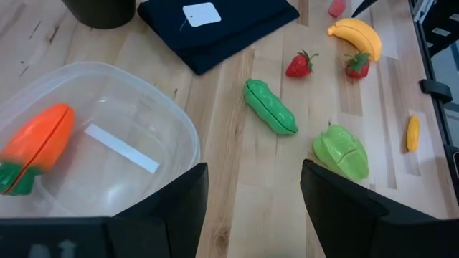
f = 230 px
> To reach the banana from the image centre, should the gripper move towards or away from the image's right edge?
Towards.
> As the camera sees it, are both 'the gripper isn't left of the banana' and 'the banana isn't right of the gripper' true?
No.
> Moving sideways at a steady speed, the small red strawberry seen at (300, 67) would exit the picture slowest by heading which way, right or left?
Left.
